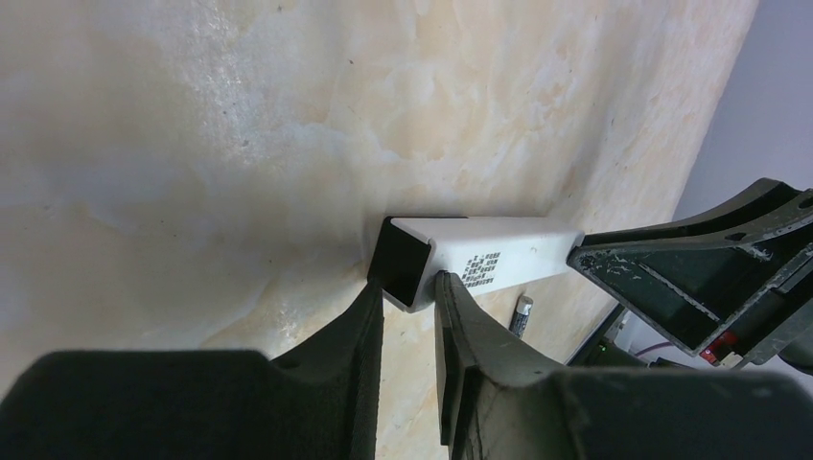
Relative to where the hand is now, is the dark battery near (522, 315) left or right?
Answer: Measured against the claw, the dark battery near (522, 315) lies right.
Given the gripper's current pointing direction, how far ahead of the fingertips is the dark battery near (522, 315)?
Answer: Projected onto the approach axis, the distance from the fingertips to the dark battery near (522, 315) comes to 5.9 centimetres.
